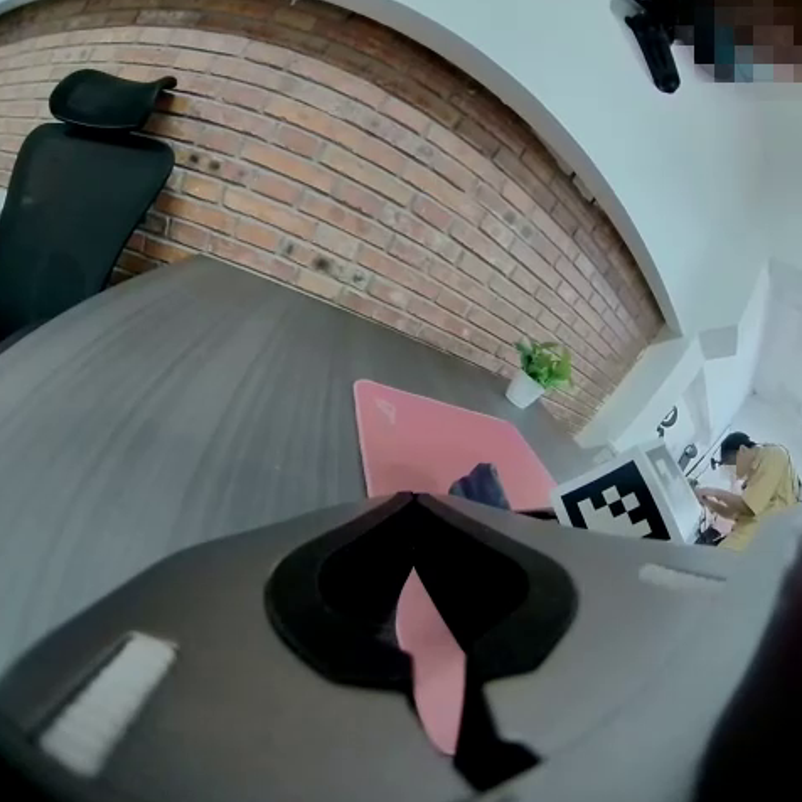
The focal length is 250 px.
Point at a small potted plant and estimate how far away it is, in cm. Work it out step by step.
Pixel: (546, 361)
Edges: (538, 342), (538, 398)
Span in the image = 398 − 342 = 56 px
Real span ≈ 16.5 cm
Distance = focal length × real span ÷ span in the image = 250 × 16.5 ÷ 56 = 73.7 cm
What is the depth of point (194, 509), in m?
0.142
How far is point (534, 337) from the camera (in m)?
0.870
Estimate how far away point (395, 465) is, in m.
0.294
